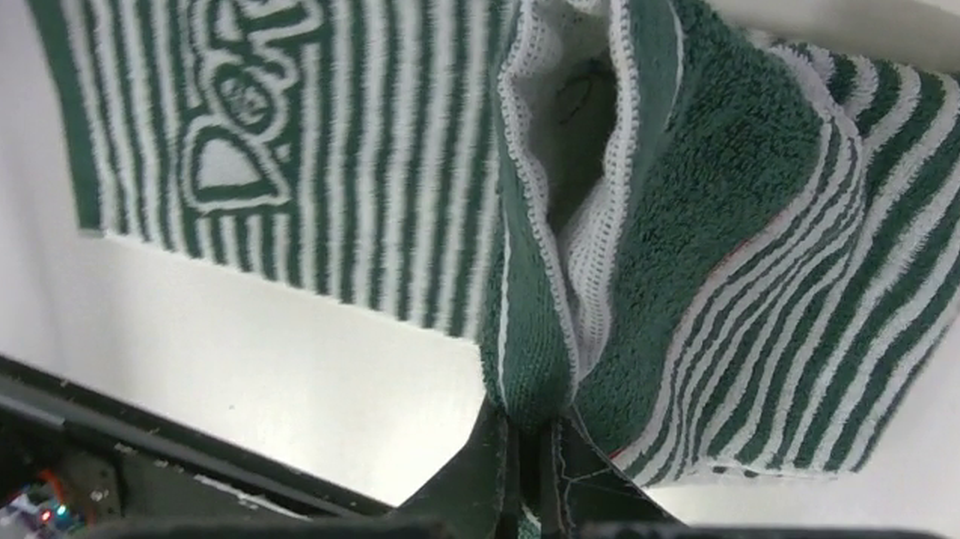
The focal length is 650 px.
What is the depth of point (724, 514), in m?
0.364
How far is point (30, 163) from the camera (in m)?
0.383
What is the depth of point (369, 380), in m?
0.390
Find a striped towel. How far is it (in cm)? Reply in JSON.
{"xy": [593, 175], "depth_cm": 11.6}
